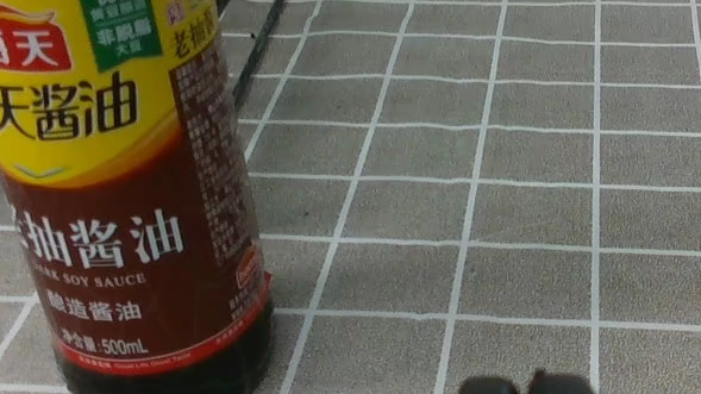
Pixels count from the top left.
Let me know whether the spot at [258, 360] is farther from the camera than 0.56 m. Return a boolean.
False

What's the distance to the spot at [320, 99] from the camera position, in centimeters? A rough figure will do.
49 cm.

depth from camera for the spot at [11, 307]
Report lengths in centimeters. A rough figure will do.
39 cm.

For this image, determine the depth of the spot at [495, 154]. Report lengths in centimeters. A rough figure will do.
45 cm.

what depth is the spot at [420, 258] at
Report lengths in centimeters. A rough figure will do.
39 cm.

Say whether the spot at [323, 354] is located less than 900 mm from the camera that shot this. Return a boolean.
True

